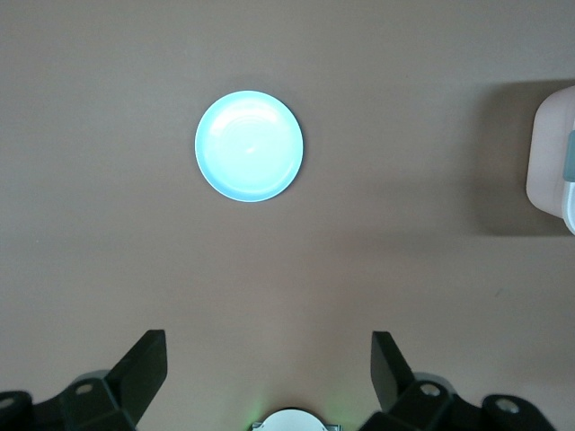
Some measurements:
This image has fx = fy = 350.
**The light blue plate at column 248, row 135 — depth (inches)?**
From the lens, the light blue plate at column 248, row 135 is about 23.5 in away.

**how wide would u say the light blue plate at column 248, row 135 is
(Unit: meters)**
The width across the light blue plate at column 248, row 135 works out to 0.183 m.

